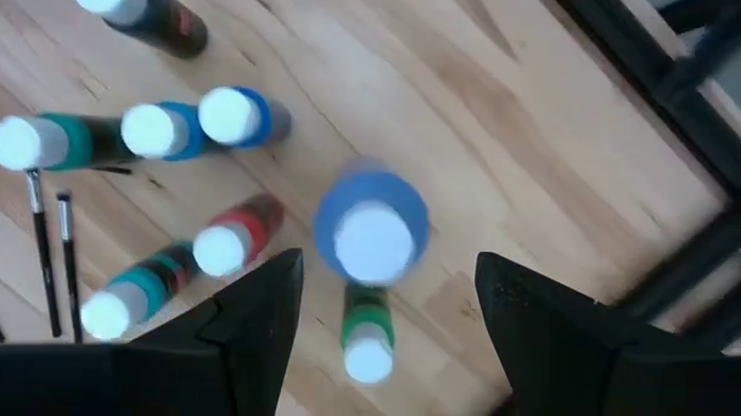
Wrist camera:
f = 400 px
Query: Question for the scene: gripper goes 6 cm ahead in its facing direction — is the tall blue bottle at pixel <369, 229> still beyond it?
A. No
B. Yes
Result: A
